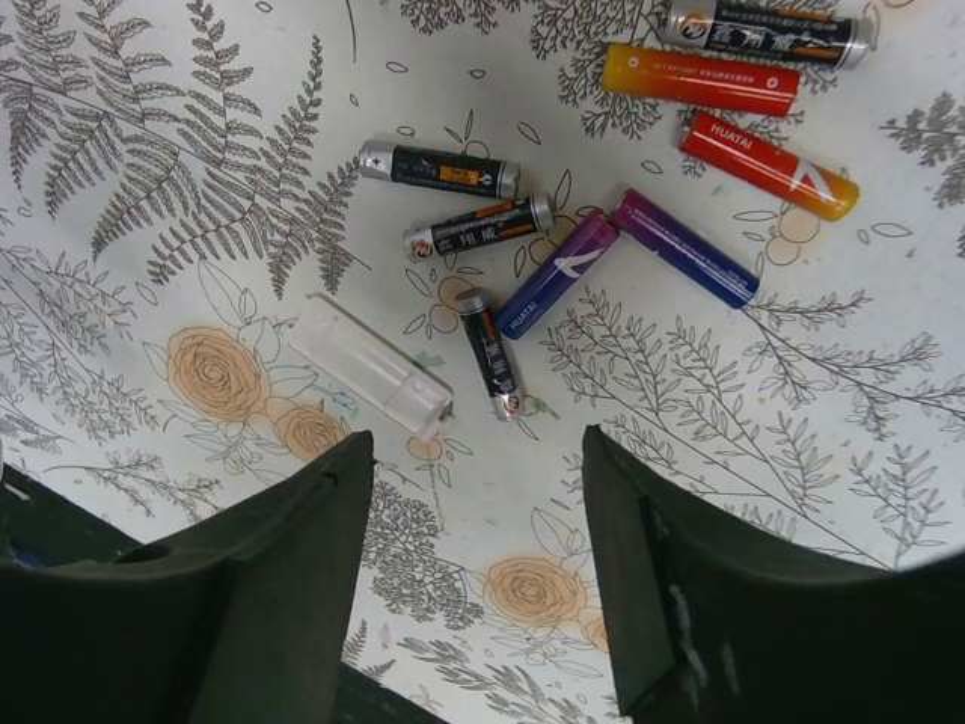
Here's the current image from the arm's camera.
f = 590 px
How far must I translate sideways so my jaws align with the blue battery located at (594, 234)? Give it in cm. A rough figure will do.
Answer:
3 centimetres to the right
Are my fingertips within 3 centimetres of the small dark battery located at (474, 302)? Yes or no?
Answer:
no
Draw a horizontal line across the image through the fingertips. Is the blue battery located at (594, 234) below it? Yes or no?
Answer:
no
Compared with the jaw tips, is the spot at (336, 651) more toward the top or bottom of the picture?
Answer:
bottom
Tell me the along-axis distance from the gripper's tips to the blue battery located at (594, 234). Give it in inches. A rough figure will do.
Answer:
approx. 2 inches
